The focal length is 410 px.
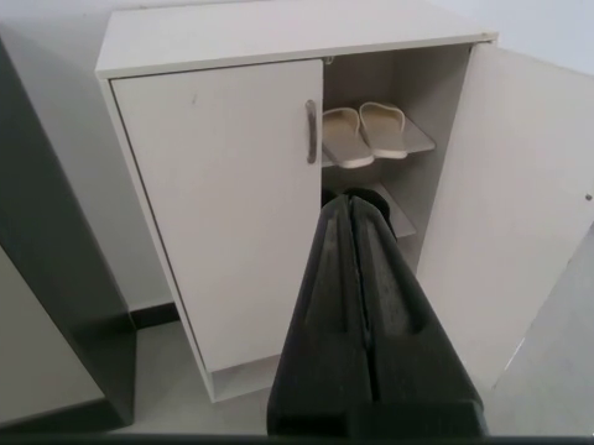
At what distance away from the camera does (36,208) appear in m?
0.655

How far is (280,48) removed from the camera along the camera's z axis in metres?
0.497

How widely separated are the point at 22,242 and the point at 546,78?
0.740 m

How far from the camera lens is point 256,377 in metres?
1.003

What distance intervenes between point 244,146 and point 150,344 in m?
0.746

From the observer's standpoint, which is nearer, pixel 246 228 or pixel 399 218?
pixel 246 228

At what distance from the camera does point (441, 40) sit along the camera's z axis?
0.528 m

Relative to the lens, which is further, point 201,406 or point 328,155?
point 201,406

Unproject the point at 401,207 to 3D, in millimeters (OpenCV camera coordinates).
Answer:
(233, -35, 912)

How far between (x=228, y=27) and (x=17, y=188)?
0.382 meters

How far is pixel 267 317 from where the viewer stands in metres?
0.802

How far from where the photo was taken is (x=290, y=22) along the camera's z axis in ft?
1.930

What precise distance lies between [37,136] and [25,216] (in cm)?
17.4

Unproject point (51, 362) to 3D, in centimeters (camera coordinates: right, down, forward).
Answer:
(-42.2, 24.2, 71.7)

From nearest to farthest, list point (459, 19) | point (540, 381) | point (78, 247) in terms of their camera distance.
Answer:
point (459, 19), point (78, 247), point (540, 381)

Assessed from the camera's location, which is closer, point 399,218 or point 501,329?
point 501,329

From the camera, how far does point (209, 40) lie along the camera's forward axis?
527 mm

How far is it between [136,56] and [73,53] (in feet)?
0.950

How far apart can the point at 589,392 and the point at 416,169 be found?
0.751 meters

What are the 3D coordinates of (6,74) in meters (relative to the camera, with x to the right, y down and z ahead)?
(-0.444, -0.226, 0.647)

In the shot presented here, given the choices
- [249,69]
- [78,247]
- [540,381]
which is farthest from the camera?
[540,381]

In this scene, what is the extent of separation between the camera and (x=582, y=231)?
512 millimetres

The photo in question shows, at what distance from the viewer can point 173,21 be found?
23.76 inches
